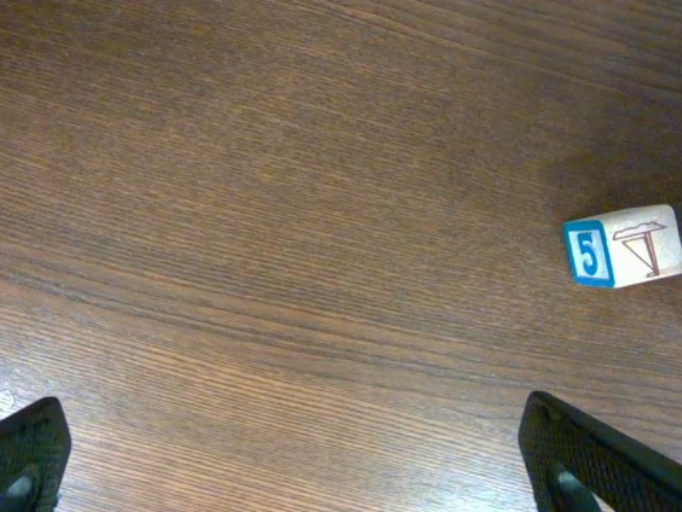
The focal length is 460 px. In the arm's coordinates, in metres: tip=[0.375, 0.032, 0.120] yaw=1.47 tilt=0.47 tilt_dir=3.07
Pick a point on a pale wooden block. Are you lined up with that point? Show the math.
Pale wooden block: pixel (624, 242)
Spot straight below the gripper: (299, 330)
Offset right in the image ≈ 0.137 m
Offset up in the image ≈ 0.042 m
Image right, in the arm's axes = (cos(yaw), sin(yaw)) = (cos(1.47), sin(1.47)) = (0.101, 0.995)
Image up, in the arm's axes = (-sin(yaw), cos(yaw)) = (-0.995, 0.101)
Move = offset right × image right + offset up × image up = 0.137 × (0.101, 0.995) + 0.042 × (-0.995, 0.101) = (-0.028, 0.141) m
Target = tip + move = (0.375, 0.032) + (-0.028, 0.141) = (0.347, 0.173) m
Distance to move = √((-0.028)² + 0.141²) = 0.144 m
Lined up (within 0.02 m)? 0.144 ≥ 0.02, so no
